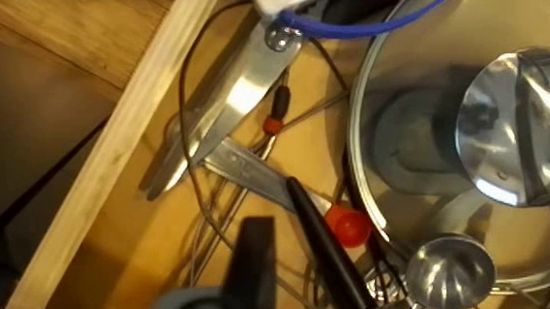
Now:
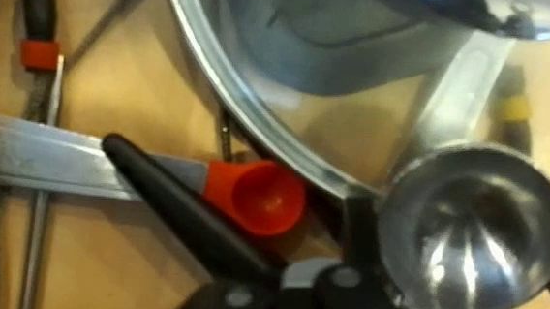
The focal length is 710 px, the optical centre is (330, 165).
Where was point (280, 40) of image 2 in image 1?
[390, 159]
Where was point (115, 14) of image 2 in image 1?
[310, 111]
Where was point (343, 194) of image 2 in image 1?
[390, 240]
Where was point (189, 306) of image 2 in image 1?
on the gripper
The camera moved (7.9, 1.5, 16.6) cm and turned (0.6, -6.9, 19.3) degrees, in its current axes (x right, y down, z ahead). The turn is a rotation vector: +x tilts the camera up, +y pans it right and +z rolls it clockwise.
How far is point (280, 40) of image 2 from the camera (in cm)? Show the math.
In image 1: (390, 159)
Lens distortion: small
Corrected for the turn = (390, 159) rotated by (-0.6, 6.9, -19.3) degrees = (472, 132)
Disparity in x = 472 - 280 = 192 px
Pixels from centre = 472 - 330 = 142 px
Depth = (focal length * move right - pixels from centre * move ahead) / disparity = (710 * 7.9 - 142 * 16.6) / 192 = (5609 - 2357.2) / 192 = 3251.8 / 192 = 16.9 cm
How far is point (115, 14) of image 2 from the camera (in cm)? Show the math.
In image 1: (310, 111)
Lens distortion: small
Corrected for the turn = (310, 111) rotated by (-0.6, 6.9, -19.3) degrees = (379, 114)
Disparity in x = 379 - 115 = 264 px
Pixels from centre = 379 - 330 = 49 px
Depth = (focal length * move right - pixels from centre * move ahead) / disparity = (710 * 7.9 - 49 * 16.6) / 264 = (5609 - 813.4) / 264 = 4795.6 / 264 = 18.2 cm
